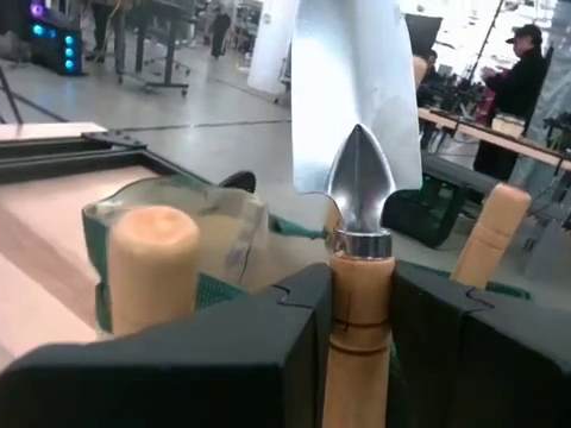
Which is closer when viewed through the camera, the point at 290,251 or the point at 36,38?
the point at 290,251

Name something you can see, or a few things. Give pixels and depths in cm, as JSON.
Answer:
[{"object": "hand trowel", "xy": [357, 107], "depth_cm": 11.0}]

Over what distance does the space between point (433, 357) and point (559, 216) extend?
2960 mm

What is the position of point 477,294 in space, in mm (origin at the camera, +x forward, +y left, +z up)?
(72, -37, -16)

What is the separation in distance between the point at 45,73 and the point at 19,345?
15.348ft

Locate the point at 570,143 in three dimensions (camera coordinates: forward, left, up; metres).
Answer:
(2.468, -1.955, 0.488)

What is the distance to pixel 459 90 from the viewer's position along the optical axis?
2.91 meters

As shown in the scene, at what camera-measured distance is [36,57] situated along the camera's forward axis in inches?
165.18

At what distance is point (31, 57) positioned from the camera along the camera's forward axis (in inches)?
164.95

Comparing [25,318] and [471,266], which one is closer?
[471,266]

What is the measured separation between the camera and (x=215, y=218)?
17.6 centimetres

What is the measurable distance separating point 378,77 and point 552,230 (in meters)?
3.05

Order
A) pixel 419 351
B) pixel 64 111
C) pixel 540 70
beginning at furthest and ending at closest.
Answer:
pixel 64 111
pixel 540 70
pixel 419 351

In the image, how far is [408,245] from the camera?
2584 millimetres

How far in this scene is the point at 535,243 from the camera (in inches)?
105.00

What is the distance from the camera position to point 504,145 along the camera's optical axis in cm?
241.2

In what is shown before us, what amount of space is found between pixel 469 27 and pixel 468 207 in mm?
1680

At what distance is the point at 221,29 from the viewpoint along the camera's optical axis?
17.073 feet
